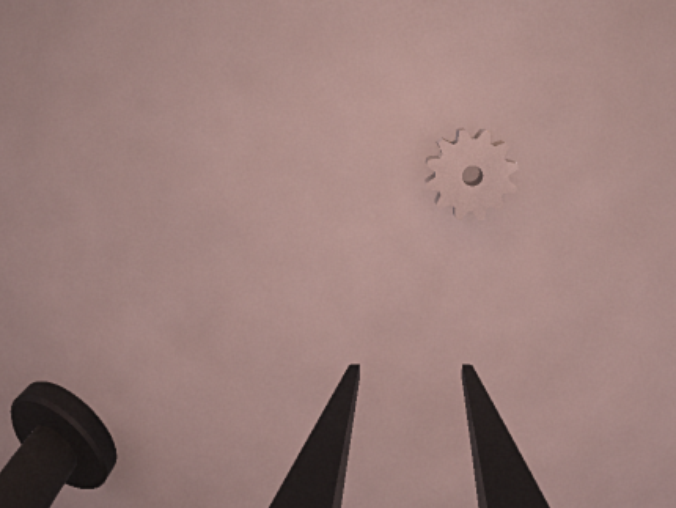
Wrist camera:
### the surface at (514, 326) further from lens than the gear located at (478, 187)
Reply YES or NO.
YES.

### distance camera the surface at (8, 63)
I'd say 20 centimeters.

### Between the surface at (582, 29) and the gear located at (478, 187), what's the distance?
Looks like 9 centimeters.

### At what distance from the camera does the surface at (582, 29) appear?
Its depth is about 17 centimeters.

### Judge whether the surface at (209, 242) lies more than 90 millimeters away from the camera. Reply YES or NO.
YES.

